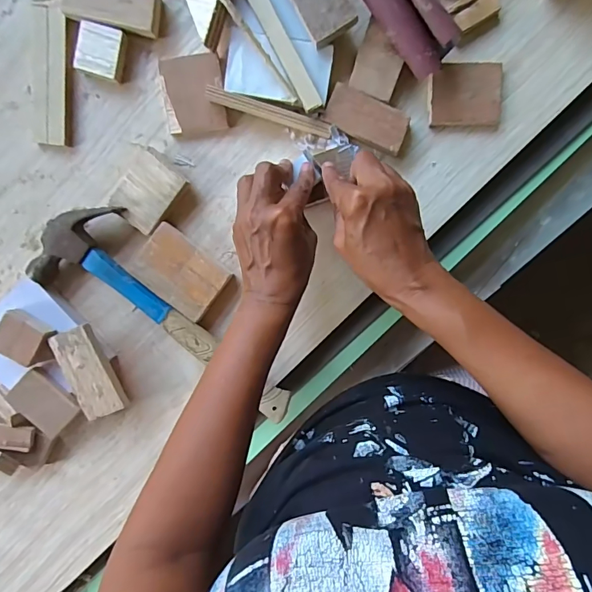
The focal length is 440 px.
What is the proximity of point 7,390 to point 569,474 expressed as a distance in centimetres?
50.1

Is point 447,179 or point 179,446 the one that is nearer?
point 179,446

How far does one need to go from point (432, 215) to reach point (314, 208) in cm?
11.5

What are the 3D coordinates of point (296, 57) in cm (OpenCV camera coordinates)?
(0.2, -20.2, 39.2)

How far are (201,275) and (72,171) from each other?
161 mm

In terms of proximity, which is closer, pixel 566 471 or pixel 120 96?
pixel 566 471

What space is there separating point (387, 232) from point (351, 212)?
2.9cm

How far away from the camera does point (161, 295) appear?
43.2 centimetres

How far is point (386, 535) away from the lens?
181 millimetres

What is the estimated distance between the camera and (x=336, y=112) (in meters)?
0.408

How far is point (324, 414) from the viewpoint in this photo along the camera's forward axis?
376mm

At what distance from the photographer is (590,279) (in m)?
1.122

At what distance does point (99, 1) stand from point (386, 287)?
354 millimetres

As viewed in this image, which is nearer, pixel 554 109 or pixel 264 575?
pixel 264 575

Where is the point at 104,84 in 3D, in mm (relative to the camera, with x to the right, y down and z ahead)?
(-177, -195, 434)

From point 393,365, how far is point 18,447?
40.4cm

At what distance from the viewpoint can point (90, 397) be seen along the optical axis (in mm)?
431

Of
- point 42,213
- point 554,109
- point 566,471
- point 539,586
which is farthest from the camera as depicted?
point 42,213

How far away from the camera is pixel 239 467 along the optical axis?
0.324 meters

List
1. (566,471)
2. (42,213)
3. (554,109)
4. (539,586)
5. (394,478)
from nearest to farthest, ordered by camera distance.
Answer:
(539,586), (394,478), (566,471), (554,109), (42,213)

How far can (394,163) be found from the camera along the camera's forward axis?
0.424 metres

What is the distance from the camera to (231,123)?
1.409 ft

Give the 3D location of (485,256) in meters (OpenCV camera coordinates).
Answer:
(0.205, -0.040, 0.467)
